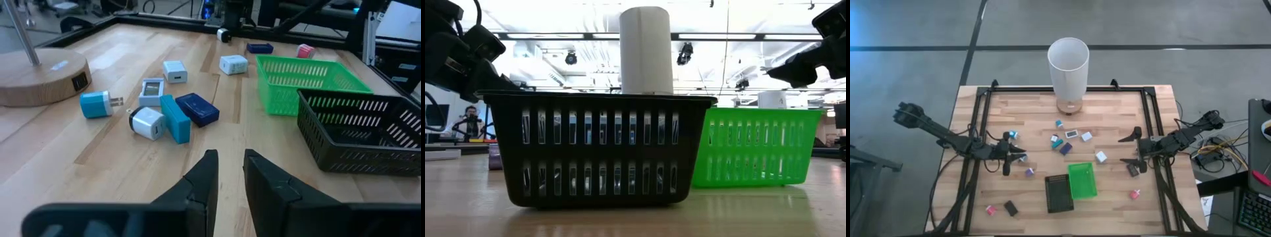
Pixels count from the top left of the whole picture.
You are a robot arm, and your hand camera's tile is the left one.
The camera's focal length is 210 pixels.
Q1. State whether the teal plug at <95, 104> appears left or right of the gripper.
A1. left

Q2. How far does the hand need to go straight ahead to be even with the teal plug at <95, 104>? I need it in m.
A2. 0.168 meters

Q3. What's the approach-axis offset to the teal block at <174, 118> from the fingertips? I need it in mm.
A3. 137 millimeters

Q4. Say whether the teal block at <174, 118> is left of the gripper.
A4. yes

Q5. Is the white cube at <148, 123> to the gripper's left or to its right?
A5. left

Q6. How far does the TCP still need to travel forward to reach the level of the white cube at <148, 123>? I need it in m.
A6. 0.134 meters

